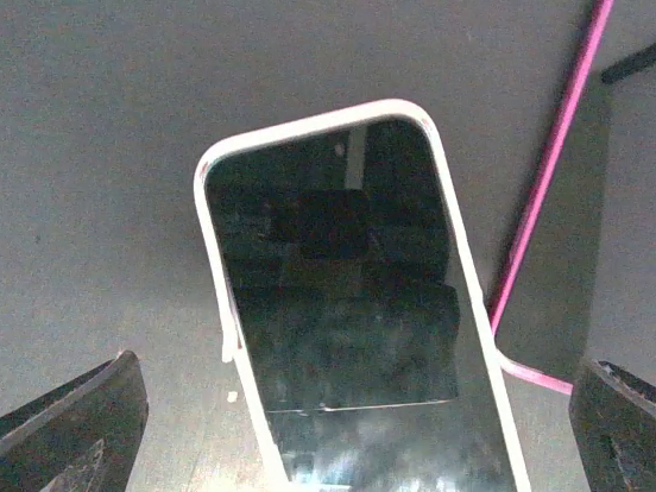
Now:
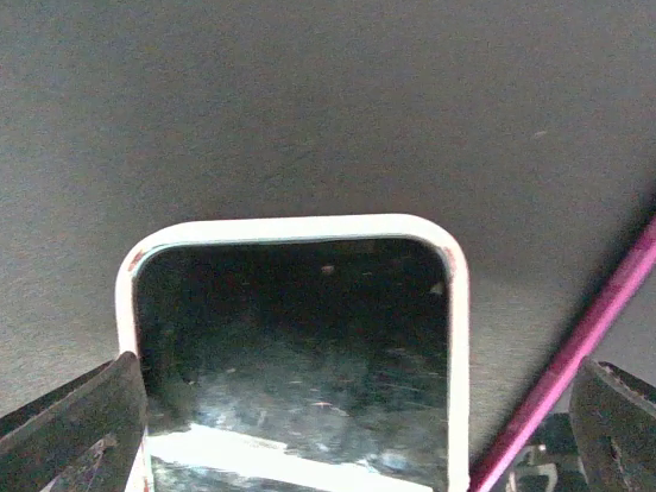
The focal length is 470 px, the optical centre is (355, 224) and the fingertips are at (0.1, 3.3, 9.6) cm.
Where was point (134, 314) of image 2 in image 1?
[211, 214]
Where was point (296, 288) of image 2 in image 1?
[321, 166]
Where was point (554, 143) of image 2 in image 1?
[487, 35]
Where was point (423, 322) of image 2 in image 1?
[419, 177]
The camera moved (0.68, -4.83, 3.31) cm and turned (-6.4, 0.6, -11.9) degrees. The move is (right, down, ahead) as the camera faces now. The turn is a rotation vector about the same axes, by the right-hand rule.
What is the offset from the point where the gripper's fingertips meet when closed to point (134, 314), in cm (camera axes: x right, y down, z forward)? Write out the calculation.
Same point in image 1: (211, 214)
Lens distortion: small
Without the rotation = (211, 214) rotated by (6.4, -0.6, 11.9) degrees = (215, 131)
Disparity in y = 131 − 314 = -183 px
Pixels from centre = 131 − 224 = -93 px
Depth = (focal length × move down − pixels from centre × move ahead) ÷ disparity = (470 × (-4.83) − (-93) × 3.31) ÷ (-183) = (-2270.1 − (-307.83)) ÷ (-183) = -1962.27 ÷ (-183) = 10.7 cm
Right of the camera = (x − centre x) × depth ÷ focal length = (134 − 355) × 10.7 ÷ 470 = -5.0 cm
Down from the camera = (y − centre y) × depth ÷ focal length = (314 − 224) × 10.7 ÷ 470 = 2.0 cm
From the fingertips = (right, down, depth) − fingertips = (-5.0, 2.0, 10.7) − (0.1, 3.3, 9.6) = (-5.1, -1.3, 1.1) cm
Between the fingers? no
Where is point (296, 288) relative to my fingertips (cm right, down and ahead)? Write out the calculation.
Same point in image 1: (321, 166)
Lens distortion: small
Without the rotation = (321, 166) rotated by (6.4, -0.6, 11.9) degrees = (334, 106)
Disparity in y = 106 − 288 = -182 px
Pixels from centre = 106 − 224 = -118 px
Depth = (focal length × move down − pixels from centre × move ahead) ÷ disparity = (470 × (-4.83) − (-118) × 3.31) ÷ (-182) = (-2270.1 − (-390.58)) ÷ (-182) = -1879.52 ÷ (-182) = 10.3 cm
Right of the camera = (x − centre x) × depth ÷ focal length = (296 − 355) × 10.3 ÷ 470 = -1.3 cm
Down from the camera = (y − centre y) × depth ÷ focal length = (288 − 224) × 10.3 ÷ 470 = 1.4 cm
From the fingertips = (right, down, depth) − fingertips = (-1.3, 1.4, 10.3) − (0.1, 3.3, 9.6) = (-1.4, -1.9, 0.7) cm
Between the fingers? maybe
